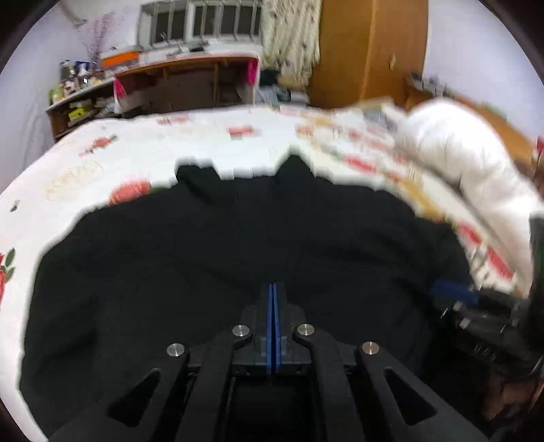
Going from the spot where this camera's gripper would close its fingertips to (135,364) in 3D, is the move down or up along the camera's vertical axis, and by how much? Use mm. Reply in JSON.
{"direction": "down", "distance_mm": 50}

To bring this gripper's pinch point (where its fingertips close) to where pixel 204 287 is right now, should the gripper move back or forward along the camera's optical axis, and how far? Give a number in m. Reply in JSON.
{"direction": "forward", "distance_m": 0.025}

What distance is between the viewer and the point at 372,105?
3.171 feet

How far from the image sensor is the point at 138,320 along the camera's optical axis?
0.397ft

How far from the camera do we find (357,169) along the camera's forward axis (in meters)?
0.463

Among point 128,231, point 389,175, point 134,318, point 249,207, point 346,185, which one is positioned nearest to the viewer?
point 134,318

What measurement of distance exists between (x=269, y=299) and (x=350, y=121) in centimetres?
112.0

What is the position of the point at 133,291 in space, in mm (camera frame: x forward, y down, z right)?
(138, 47, -109)

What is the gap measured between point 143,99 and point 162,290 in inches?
61.82

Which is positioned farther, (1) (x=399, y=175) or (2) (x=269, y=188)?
(1) (x=399, y=175)

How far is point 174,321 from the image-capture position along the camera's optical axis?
0.127m

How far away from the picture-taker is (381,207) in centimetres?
25.2

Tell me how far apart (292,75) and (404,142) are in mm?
1281

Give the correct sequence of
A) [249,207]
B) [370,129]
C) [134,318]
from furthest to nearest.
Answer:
[370,129], [249,207], [134,318]

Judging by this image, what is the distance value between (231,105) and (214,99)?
138mm

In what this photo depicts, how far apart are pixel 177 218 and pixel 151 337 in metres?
0.129

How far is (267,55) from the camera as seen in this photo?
4.049 ft

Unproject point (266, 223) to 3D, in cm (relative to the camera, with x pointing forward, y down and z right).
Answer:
(22.2, -1.1, -0.3)

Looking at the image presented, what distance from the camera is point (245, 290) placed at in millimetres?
158

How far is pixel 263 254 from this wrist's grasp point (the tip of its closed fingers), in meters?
0.063

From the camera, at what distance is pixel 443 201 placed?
0.435 metres

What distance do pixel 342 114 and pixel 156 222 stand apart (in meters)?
1.171

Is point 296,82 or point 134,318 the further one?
point 296,82

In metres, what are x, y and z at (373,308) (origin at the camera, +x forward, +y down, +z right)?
(0.136, 0.056, 0.078)

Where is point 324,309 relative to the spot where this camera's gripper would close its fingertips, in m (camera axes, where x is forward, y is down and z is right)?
(0.009, 0.019, 0.040)

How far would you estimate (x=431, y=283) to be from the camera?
6.04 inches
